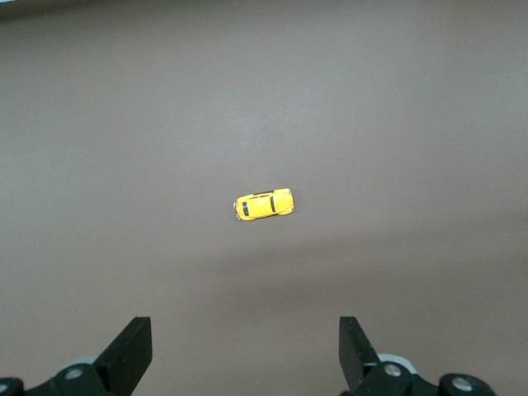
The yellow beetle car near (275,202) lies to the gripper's right.
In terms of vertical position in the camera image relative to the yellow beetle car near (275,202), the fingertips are further down.
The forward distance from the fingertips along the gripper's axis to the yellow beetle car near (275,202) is 420 millimetres.
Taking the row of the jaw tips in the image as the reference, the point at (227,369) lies below it.
